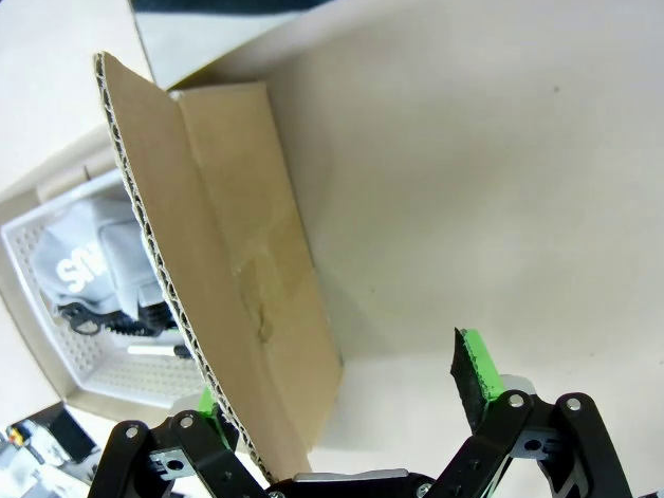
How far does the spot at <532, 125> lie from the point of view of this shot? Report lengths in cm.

20.7 cm, roughly.

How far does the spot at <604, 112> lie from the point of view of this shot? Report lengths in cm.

18.7 cm, roughly.

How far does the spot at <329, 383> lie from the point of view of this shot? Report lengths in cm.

29.4 cm, roughly.

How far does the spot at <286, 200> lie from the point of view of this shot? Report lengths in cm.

25.8 cm, roughly.

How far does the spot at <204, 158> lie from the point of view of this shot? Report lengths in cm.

17.2 cm, roughly.

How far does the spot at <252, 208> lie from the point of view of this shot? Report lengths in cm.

21.3 cm, roughly.

